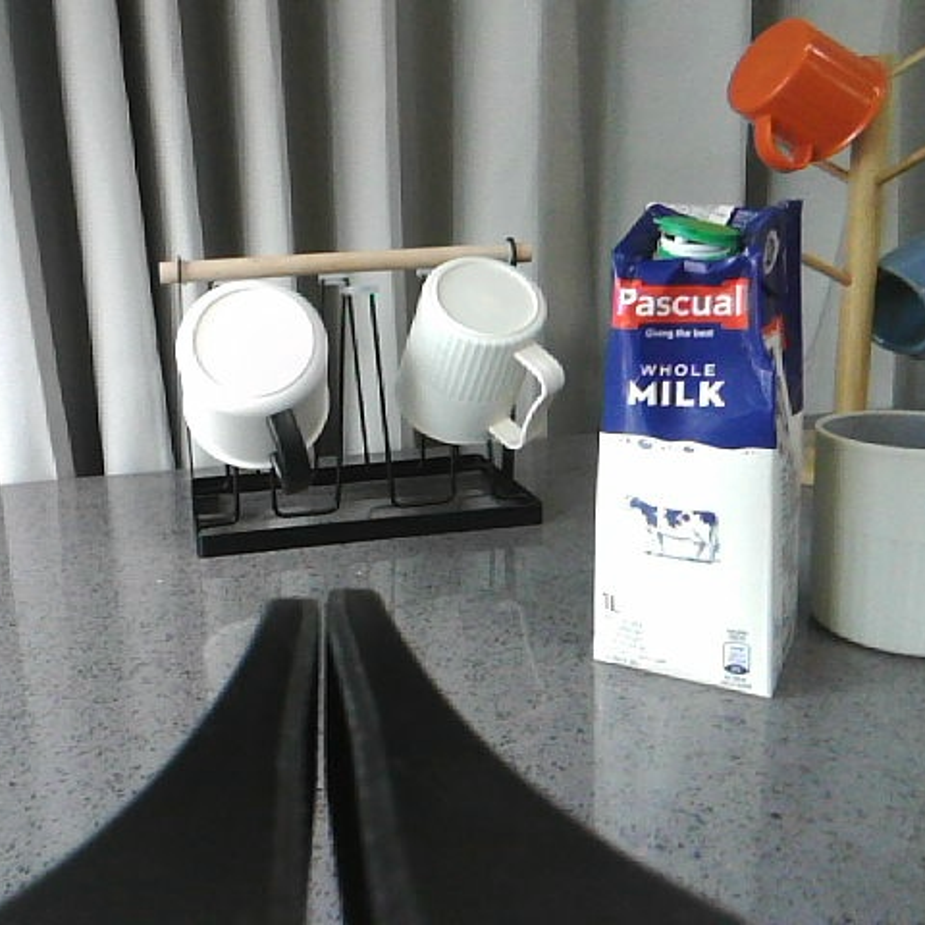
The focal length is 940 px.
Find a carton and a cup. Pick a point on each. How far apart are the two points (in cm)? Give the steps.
Carton: at (696, 453), depth: about 39.9 cm
Cup: at (887, 530), depth: about 41.9 cm
Offset across the image: about 9.7 cm
Depth offset = 41.9 - 39.9 = 2.0 cm
Total distance = sqrt(offset across the image^2 + depth offset^2) = sqrt(9.7^2 + 2.0^2) = 9.9 cm
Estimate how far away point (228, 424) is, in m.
0.552
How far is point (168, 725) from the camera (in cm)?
40.0
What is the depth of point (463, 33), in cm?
74.7
